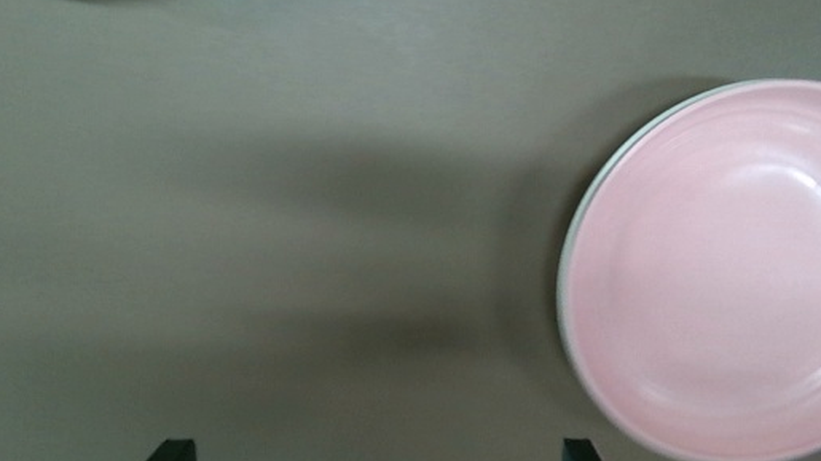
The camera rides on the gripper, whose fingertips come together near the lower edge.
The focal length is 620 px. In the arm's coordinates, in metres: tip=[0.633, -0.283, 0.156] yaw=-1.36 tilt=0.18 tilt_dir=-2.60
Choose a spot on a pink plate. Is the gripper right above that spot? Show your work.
Pink plate: pixel (742, 267)
Spot straight below the gripper: (380, 262)
Gap right in the image: about 0.188 m
Gap up in the image: about -0.009 m
Image right, in the arm's axes = (cos(yaw), sin(yaw)) = (cos(-1.36), sin(-1.36)) = (0.209, -0.978)
Image up, in the arm's axes = (-sin(yaw), cos(yaw)) = (0.978, 0.209)
Move = gap right * image right + gap up * image up = 0.188 * (0.209, -0.978) + (-0.009) * (0.978, 0.209) = (0.030, -0.186) m
Target = tip + move = (0.633, -0.283) + (0.030, -0.186) = (0.663, -0.469) m
Distance to move = sqrt(0.030^2 + (-0.186)^2) = 0.188 m
Lined up (within 0.02 m)? 0.188 >= 0.02, so no
